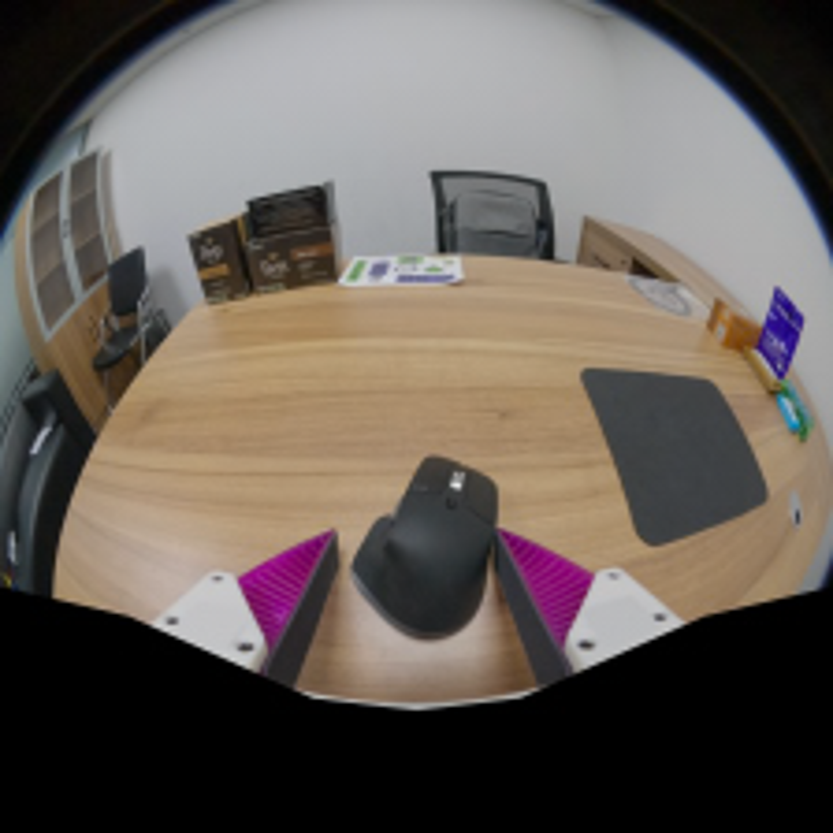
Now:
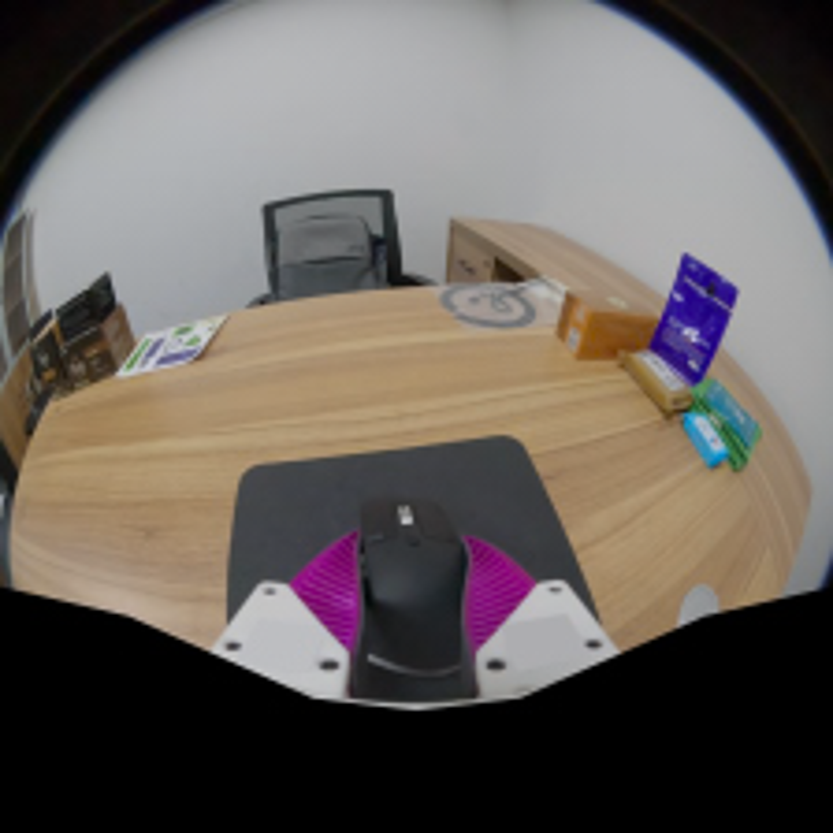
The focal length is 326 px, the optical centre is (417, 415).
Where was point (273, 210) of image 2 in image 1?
[440, 177]
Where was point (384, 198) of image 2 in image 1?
[541, 189]
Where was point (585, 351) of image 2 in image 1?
[727, 341]
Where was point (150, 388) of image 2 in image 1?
[410, 298]
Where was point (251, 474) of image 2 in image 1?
[586, 373]
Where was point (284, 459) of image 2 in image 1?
[604, 368]
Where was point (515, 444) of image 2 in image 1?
[713, 386]
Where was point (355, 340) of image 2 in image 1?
[596, 299]
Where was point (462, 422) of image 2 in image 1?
[687, 367]
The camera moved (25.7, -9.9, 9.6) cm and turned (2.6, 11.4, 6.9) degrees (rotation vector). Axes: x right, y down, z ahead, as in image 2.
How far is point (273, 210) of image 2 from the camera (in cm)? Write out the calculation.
Match in image 1: (440, 177)
Lens distortion: too large to triangulate
Depth by eye: about 78.8 cm
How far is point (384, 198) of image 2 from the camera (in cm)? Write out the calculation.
Match in image 1: (541, 189)
Lens distortion: too large to triangulate
Depth by eye: about 88.7 cm
